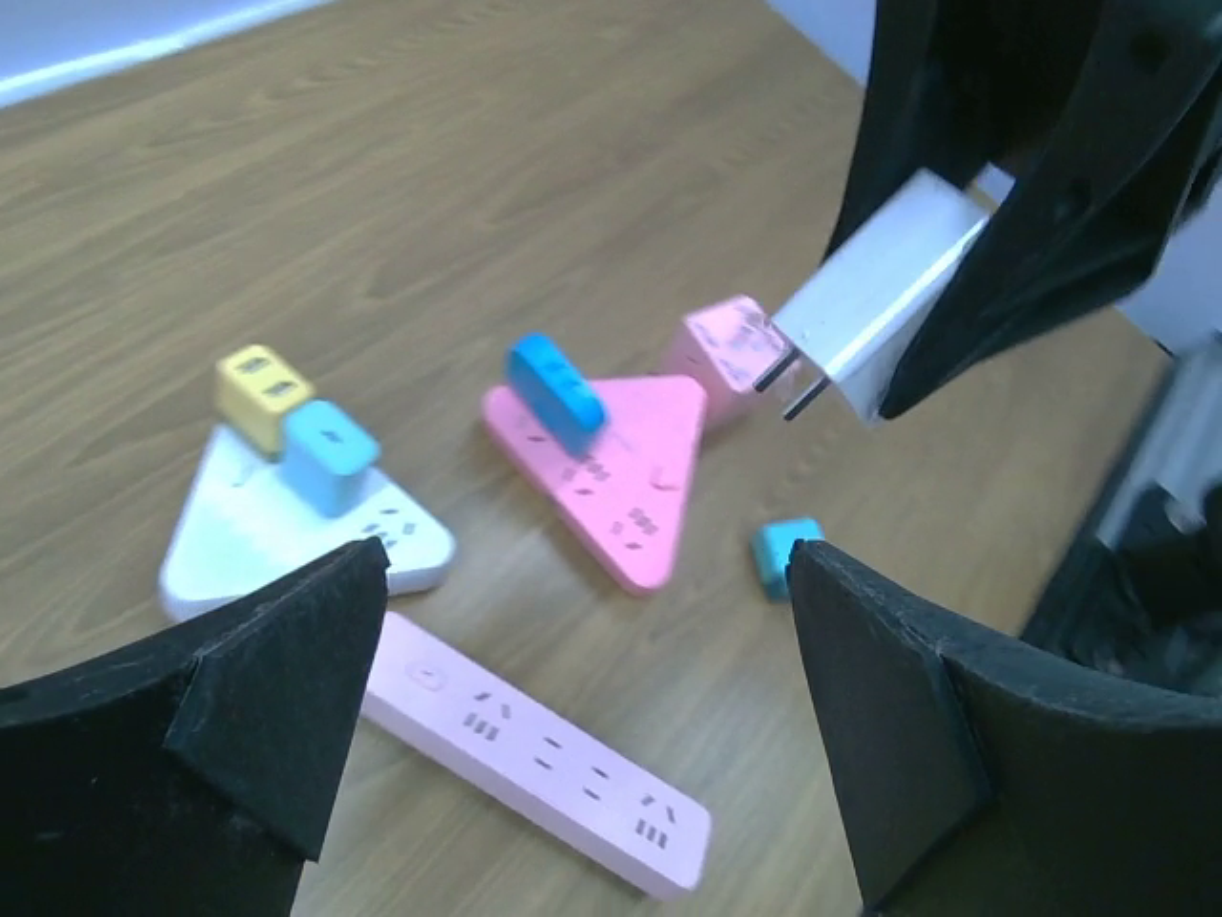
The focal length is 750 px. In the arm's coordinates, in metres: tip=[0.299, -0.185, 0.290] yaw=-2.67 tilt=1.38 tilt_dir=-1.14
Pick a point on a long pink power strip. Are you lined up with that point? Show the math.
Long pink power strip: at (430, 696)
Going straight down, the gripper lands at: (476, 733)
Error right in the picture ~ -0.023 m
Error up in the picture ~ 0.016 m
Picture right, in the arm's axes = (cos(yaw), sin(yaw)) = (cos(-2.67), sin(-2.67)) = (-0.891, -0.454)
Picture up, in the arm's axes = (-sin(yaw), cos(yaw)) = (0.454, -0.891)
Move = error right * picture right + error up * picture up = -0.023 * (-0.891, -0.454) + 0.016 * (0.454, -0.891) = (0.028, -0.004) m
New position = tip + move = (0.299, -0.185) + (0.028, -0.004) = (0.327, -0.189) m
Length of the move = sqrt(0.028**2 + (-0.004)**2) = 0.028 m
Lined up (within 0.02 m)? 0.028 >= 0.02, so no
